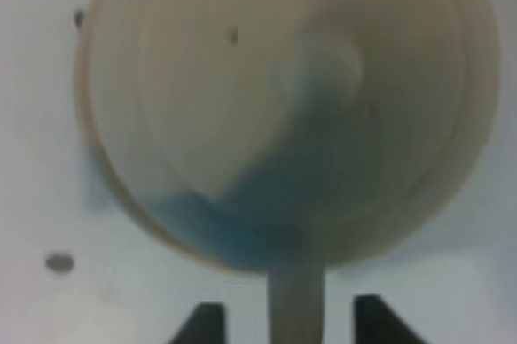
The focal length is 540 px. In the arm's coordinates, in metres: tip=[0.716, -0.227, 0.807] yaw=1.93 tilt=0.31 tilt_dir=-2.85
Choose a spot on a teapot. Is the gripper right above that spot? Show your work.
Teapot: at (284, 118)
Going straight down, the gripper lands at: (266, 269)
Offset right in the picture: about 0.005 m
Offset up in the picture: about 0.048 m
Picture right, in the arm's axes = (cos(yaw), sin(yaw)) = (cos(1.93), sin(1.93)) = (-0.352, 0.936)
Picture up, in the arm's axes = (-sin(yaw), cos(yaw)) = (-0.936, -0.352)
Move = offset right * picture right + offset up * picture up = 0.005 * (-0.352, 0.936) + 0.048 * (-0.936, -0.352) = (-0.047, -0.012) m
Goal = tip + move = (0.716, -0.227) + (-0.047, -0.012) = (0.669, -0.239) m
Distance to move = sqrt((-0.047)^2 + (-0.012)^2) = 0.049 m
Lined up (within 0.02 m)? 0.049 >= 0.02, so no
